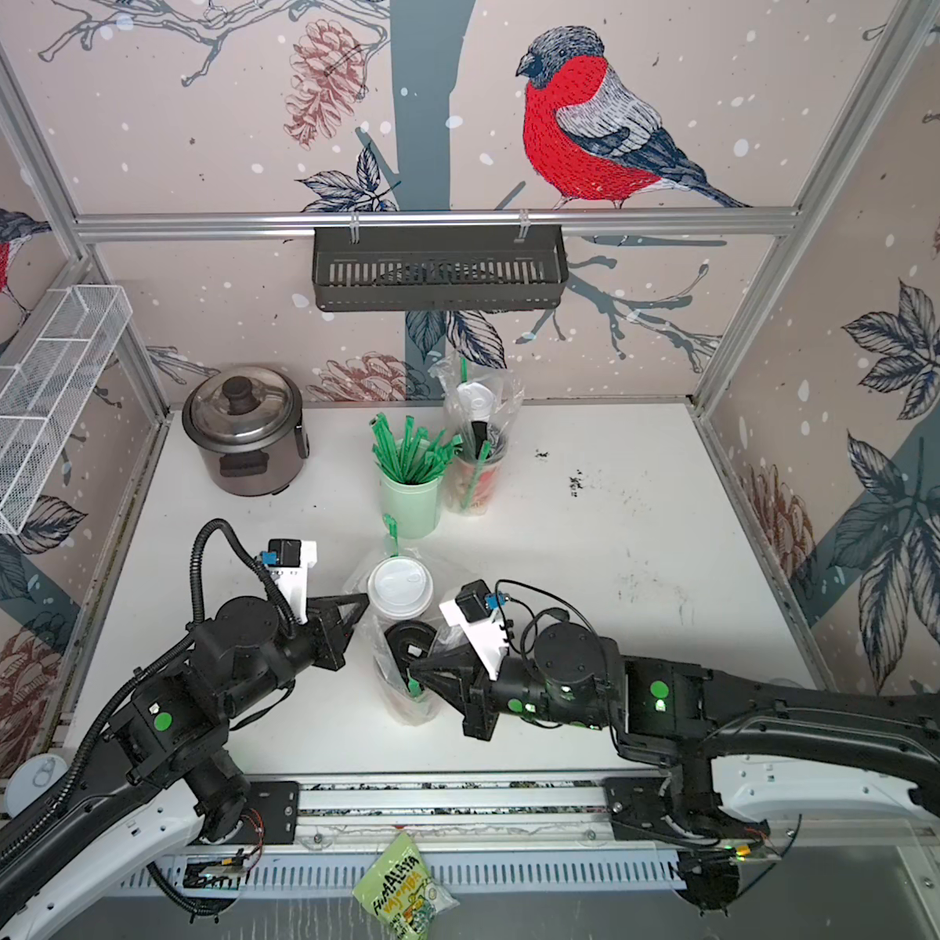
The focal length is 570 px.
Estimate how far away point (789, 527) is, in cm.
99.1
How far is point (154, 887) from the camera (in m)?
0.702
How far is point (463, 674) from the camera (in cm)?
58.6
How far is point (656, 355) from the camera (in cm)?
119.7
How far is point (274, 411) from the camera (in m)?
0.990
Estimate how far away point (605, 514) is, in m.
1.063
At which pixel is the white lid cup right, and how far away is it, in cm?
(479, 398), 99.6 cm
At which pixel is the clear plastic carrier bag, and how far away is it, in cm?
(482, 400), 99.2 cm
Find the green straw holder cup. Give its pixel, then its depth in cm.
(418, 504), 96.4 cm
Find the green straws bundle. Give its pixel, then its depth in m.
(414, 457), 0.980 m
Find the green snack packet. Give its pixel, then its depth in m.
(398, 883), 0.695 m
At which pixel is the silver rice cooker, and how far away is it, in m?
(249, 432), 0.939 m
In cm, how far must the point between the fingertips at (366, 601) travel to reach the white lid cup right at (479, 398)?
44.0
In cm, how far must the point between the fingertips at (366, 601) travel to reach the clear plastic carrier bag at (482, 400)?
43.7
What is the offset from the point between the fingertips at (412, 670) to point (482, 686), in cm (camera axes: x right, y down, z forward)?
6.6, -2.0, -9.1
